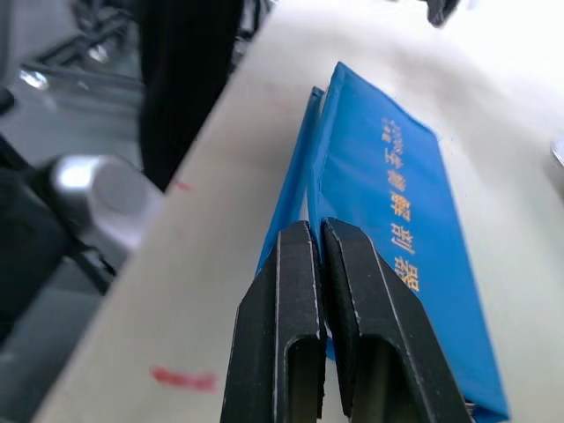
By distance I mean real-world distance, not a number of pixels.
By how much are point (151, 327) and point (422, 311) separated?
0.104 meters

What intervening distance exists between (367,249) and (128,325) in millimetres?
100

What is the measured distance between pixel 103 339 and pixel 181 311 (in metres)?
0.028

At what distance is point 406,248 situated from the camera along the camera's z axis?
5.29 inches

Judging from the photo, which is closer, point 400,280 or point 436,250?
point 400,280

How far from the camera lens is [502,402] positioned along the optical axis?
0.372 ft

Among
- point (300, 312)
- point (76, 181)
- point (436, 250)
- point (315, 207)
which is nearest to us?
point (300, 312)

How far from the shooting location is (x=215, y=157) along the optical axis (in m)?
0.213

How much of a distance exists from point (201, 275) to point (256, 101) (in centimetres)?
16.4

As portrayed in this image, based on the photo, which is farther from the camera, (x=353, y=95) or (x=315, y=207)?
(x=353, y=95)

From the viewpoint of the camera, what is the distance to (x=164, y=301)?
0.139 m

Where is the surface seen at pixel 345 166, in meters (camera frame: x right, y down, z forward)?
(0.026, -0.017, 0.143)

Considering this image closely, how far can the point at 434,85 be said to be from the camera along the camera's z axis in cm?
36.2

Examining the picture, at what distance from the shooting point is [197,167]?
203mm

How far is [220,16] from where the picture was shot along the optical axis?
2.602ft

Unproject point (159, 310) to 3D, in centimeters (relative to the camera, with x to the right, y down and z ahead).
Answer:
(-4.8, 4.0, 13.5)

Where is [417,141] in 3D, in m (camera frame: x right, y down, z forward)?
(0.080, -0.039, 0.202)

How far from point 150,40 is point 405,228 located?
0.866 metres

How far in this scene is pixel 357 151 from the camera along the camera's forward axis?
155mm

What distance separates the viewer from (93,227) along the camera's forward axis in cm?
34.7

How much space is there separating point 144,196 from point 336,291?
0.356 metres

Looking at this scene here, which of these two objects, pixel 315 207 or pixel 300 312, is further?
pixel 315 207

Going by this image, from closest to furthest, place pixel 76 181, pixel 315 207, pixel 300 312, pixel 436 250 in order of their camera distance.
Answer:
pixel 300 312 → pixel 315 207 → pixel 436 250 → pixel 76 181
